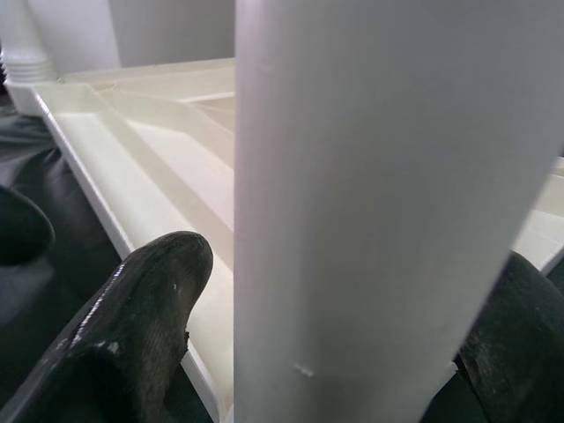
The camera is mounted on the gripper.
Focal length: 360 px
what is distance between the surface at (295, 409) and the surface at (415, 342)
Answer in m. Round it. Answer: 0.03 meters
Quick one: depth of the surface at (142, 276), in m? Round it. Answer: 0.07 meters
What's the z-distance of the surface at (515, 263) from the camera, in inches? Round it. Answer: 3 inches
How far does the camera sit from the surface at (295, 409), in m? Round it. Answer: 0.07 meters
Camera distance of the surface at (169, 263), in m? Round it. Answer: 0.08 meters
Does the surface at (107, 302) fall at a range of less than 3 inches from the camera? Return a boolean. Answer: True
